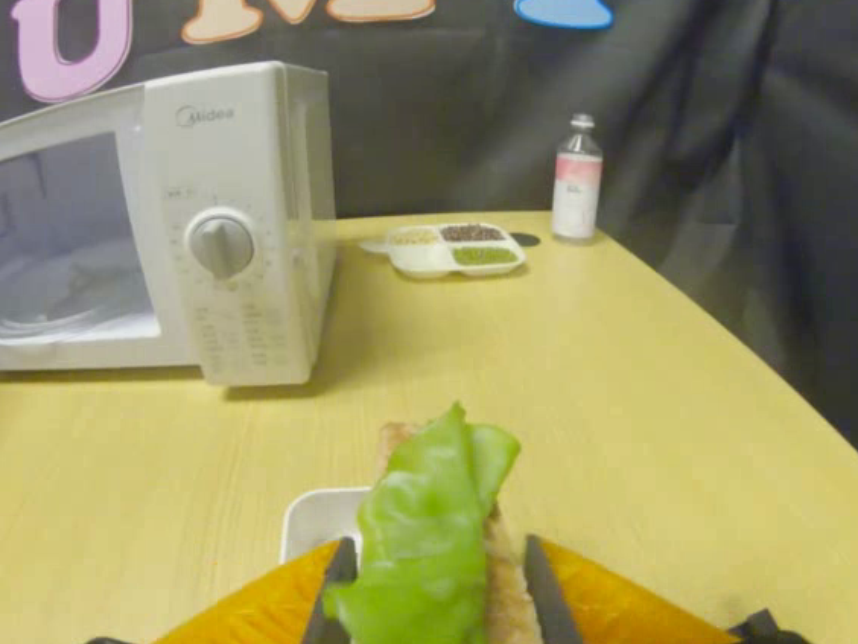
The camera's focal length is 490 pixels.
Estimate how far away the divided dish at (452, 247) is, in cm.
60.7
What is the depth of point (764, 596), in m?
0.200
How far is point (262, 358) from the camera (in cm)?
34.4
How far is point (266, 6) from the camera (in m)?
0.494
